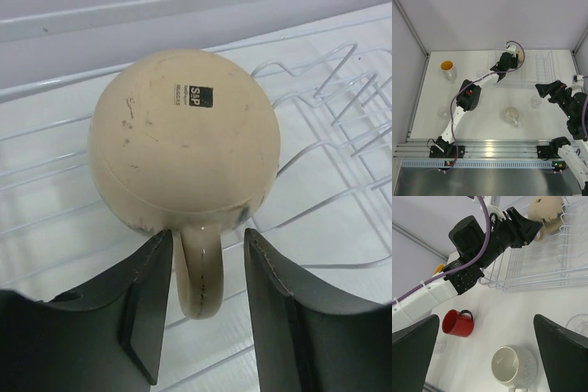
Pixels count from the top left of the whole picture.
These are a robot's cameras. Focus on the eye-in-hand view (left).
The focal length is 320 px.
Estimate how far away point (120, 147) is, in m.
0.130
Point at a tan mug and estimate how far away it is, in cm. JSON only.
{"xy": [184, 138], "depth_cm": 12.9}
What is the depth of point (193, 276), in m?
0.135
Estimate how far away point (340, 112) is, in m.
0.300
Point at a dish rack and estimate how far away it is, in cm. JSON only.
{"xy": [365, 147], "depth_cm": 27.6}
